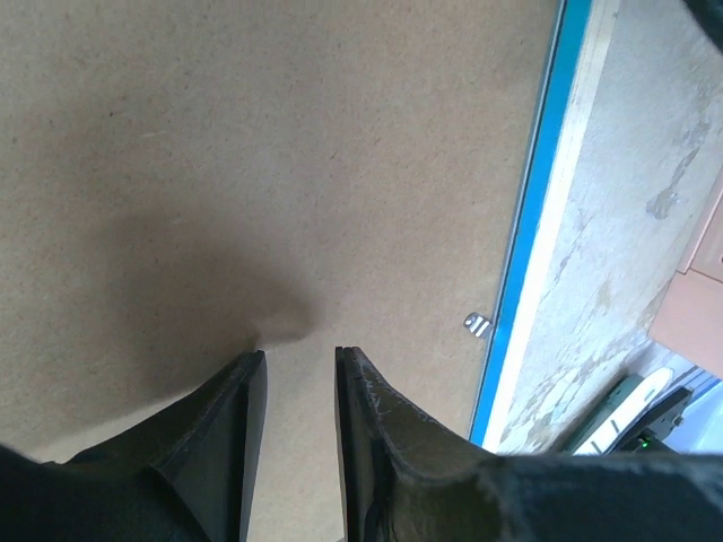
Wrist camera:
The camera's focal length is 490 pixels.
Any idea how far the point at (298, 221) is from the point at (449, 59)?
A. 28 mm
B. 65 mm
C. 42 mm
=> B
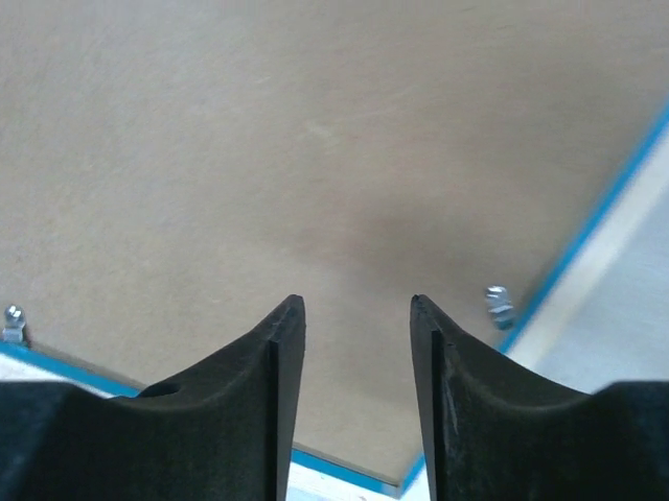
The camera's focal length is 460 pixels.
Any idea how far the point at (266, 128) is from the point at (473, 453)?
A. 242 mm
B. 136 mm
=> B
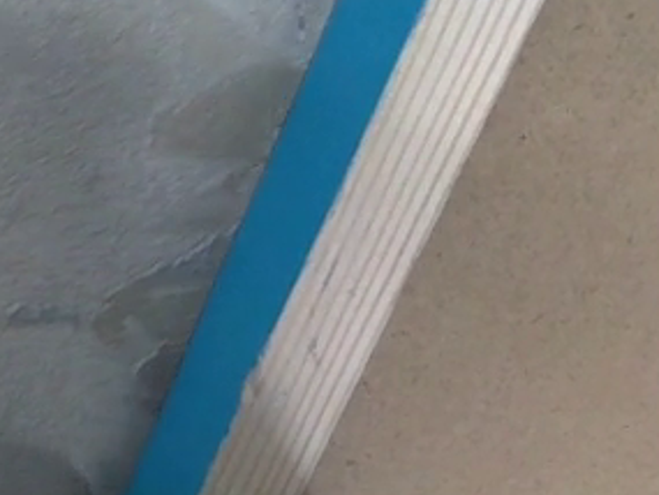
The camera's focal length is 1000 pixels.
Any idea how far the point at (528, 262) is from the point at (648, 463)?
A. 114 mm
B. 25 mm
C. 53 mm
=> C
